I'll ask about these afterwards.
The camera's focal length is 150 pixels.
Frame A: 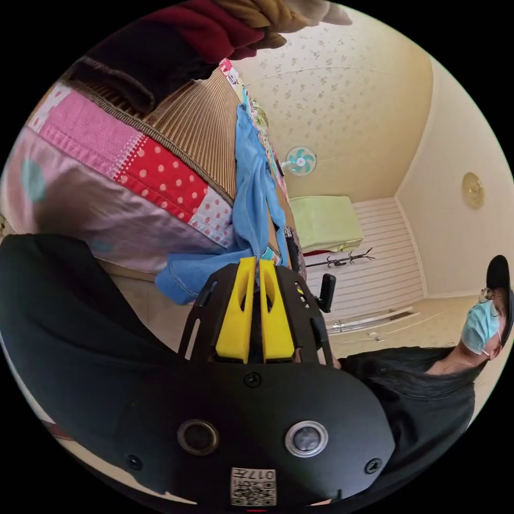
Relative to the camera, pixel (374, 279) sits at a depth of 2.71 m.
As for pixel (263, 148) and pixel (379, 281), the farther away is pixel (379, 281).
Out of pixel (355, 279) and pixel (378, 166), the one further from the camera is pixel (355, 279).
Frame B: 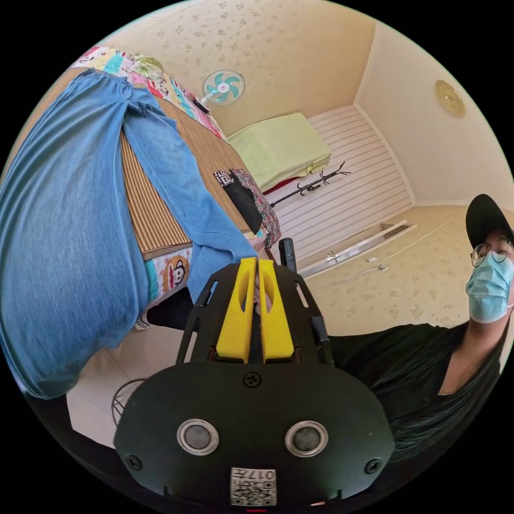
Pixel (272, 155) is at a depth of 2.06 m.
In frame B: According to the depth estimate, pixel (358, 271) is 1.44 m from the camera.
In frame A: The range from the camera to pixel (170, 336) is 0.79 m.
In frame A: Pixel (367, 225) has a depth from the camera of 2.89 m.
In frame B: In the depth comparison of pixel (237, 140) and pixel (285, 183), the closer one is pixel (237, 140).
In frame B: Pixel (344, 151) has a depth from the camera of 2.19 m.
